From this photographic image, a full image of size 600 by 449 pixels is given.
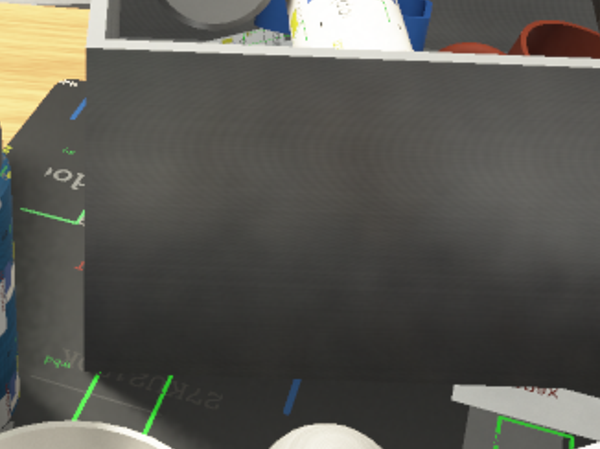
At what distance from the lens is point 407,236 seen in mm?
481

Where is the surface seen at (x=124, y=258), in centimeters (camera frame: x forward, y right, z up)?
(47.5, -7.3, -1.4)

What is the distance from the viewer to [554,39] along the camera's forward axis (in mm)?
623

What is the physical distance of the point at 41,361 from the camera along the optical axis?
1.697ft

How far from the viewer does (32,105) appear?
2.215 feet

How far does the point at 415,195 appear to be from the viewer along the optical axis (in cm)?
46.8

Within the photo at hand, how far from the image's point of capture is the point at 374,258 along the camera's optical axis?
0.487 m

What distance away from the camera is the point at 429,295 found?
50.3 centimetres

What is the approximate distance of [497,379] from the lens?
0.541 m

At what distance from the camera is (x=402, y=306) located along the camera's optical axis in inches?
19.93
